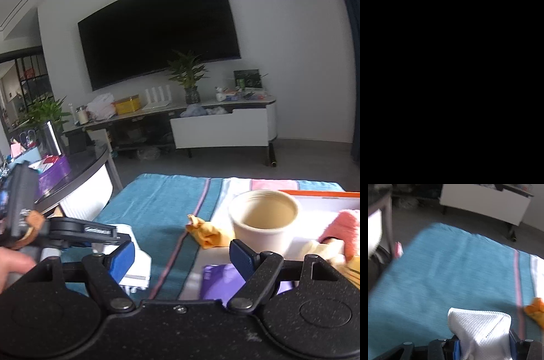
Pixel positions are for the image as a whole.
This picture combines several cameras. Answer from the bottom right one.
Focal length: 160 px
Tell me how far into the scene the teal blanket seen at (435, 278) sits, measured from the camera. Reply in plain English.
The range from the camera to the teal blanket seen at (435, 278) is 0.270 metres.
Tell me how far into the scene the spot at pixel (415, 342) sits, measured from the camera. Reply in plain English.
The range from the camera to the spot at pixel (415, 342) is 0.183 metres.
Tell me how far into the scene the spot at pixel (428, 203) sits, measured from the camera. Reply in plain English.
The range from the camera to the spot at pixel (428, 203) is 1.444 metres.
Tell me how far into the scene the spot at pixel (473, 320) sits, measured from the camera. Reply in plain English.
The range from the camera to the spot at pixel (473, 320) is 0.123 metres.
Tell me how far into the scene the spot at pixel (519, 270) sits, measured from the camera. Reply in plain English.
The range from the camera to the spot at pixel (519, 270) is 0.333 metres.
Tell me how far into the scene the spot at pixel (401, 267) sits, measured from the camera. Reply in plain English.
The range from the camera to the spot at pixel (401, 267) is 0.278 metres.
